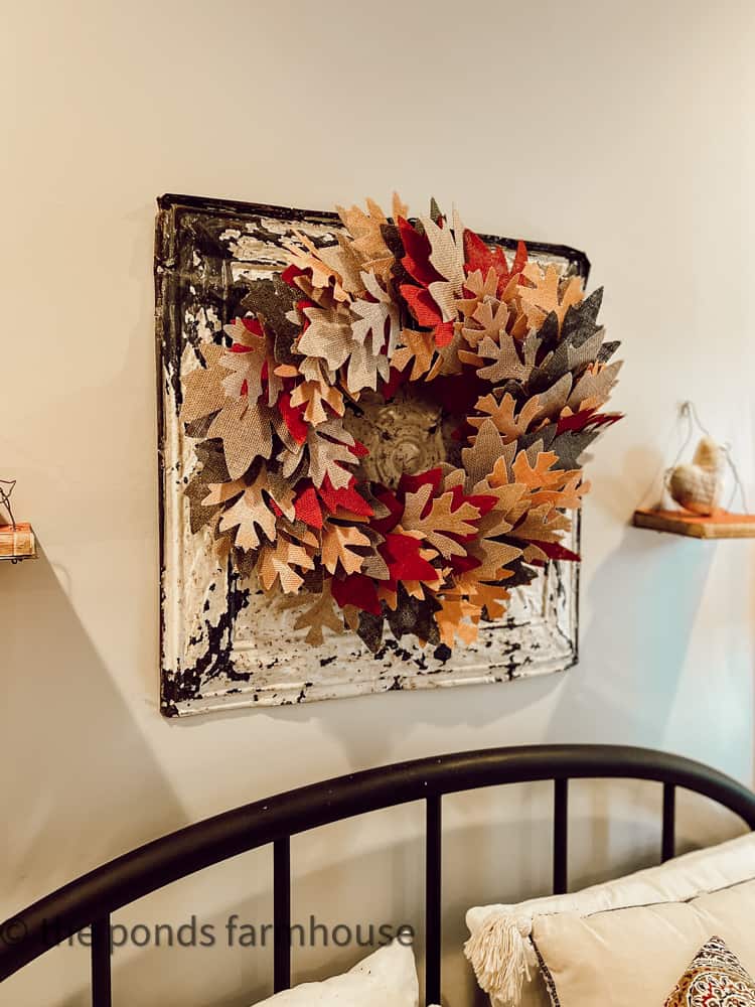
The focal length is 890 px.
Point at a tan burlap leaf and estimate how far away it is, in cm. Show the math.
Position in the image: (446, 264)
Opposite edges: (449, 320), (454, 210)
Size in pixels = √((454 − 449)² + (320 − 210)²) = 110 px
Physical size ≈ 12.5 cm
Distance from the camera = focal length × physical size / size in pixels = 890 × 12.5 / 110 = 101.1 cm
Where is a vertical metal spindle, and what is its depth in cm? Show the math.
Position in the image: (281, 914)
Opposite edges: (279, 991), (283, 838)
Size in pixels = √((283 − 279)² + (991 − 838)²) = 153 px
Physical size ≈ 18.4 cm
Distance from the camera = focal length × physical size / size in pixels = 890 × 18.4 / 153 = 107.0 cm
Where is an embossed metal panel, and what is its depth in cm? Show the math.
Position in the image: (232, 606)
Opposite edges: (171, 195), (376, 691)
Size in pixels = √((376 − 171)² + (691 − 195)²) = 537 px
Physical size ≈ 65.1 cm
Distance from the camera = focal length × physical size / size in pixels = 890 × 65.1 / 537 = 107.9 cm
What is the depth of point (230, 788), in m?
1.104
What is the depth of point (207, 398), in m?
0.987
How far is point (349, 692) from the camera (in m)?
1.145
